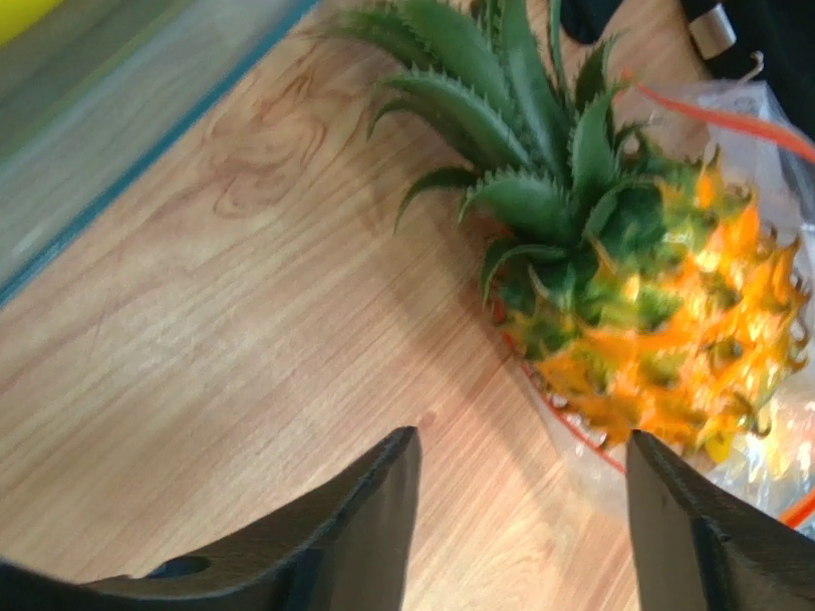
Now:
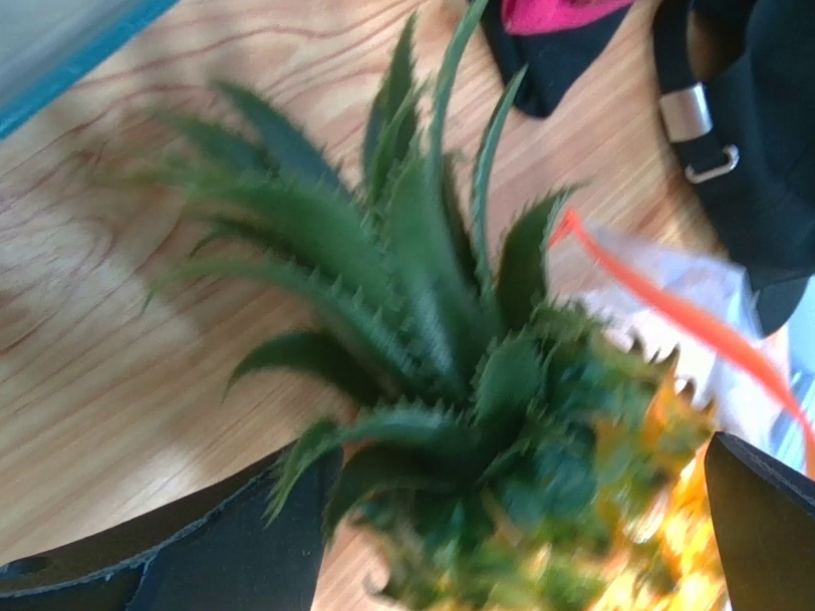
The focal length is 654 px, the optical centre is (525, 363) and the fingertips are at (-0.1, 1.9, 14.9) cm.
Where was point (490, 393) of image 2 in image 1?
[582, 172]
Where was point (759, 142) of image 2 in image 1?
[780, 44]
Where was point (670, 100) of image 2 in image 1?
[697, 24]
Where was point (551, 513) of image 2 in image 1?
[636, 249]
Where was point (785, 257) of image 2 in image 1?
out of view
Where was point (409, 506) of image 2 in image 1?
[539, 271]
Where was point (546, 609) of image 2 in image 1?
[643, 323]
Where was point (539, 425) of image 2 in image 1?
[619, 193]
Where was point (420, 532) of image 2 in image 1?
[545, 285]
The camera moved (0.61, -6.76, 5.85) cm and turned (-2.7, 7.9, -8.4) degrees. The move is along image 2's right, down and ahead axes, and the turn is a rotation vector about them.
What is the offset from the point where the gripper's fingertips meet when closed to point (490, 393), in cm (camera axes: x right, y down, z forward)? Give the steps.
Match in image 1: (582, 172)
Lens distortion: small
Corrected for the turn = (582, 172) rotated by (2.7, -7.9, 8.4) degrees = (522, 143)
Disparity in y = 143 - 393 = -250 px
Pixels from centre = 143 - 363 = -220 px
Depth = (focal length * move down - pixels from centre * move ahead) / disparity = (654 * (-6.76) - (-220) * 5.85) / (-250) = (-4421.04 - (-1287)) / (-250) = -3134.04 / (-250) = 12.5 cm
Right of the camera = (x - centre x) * depth / focal length = (490 - 525) * 12.5 / 654 = -0.7 cm
Down from the camera = (y - centre y) * depth / focal length = (393 - 363) * 12.5 / 654 = 0.6 cm
Offset = (right, down, depth) - fingertips = (-0.7, 0.6, 12.5) - (-0.1, 1.9, 14.9) = (-0.6, -1.3, -2.4) cm
Would closing now pinch that exact spot? no
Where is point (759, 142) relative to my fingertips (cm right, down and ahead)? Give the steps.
Match in image 1: (780, 44)
Lens distortion: small
Corrected for the turn = (780, 44) rotated by (2.7, -7.9, 8.4) degrees = (730, 55)
Disparity in y = 55 - 142 = -87 px
Pixels from centre = 55 - 363 = -308 px
Depth = (focal length * move down - pixels from centre * move ahead) / disparity = (654 * (-6.76) - (-308) * 5.85) / (-87) = (-4421.04 - (-1801.8)) / (-87) = -2619.24 / (-87) = 30.1 cm
Right of the camera = (x - centre x) * depth / focal length = (759 - 525) * 30.1 / 654 = 10.8 cm
Down from the camera = (y - centre y) * depth / focal length = (142 - 363) * 30.1 / 654 = -10.2 cm
Offset = (right, down, depth) - fingertips = (10.8, -10.2, 30.1) - (-0.1, 1.9, 14.9) = (10.9, -12.1, 15.2) cm
Would closing now pinch that exact spot? no
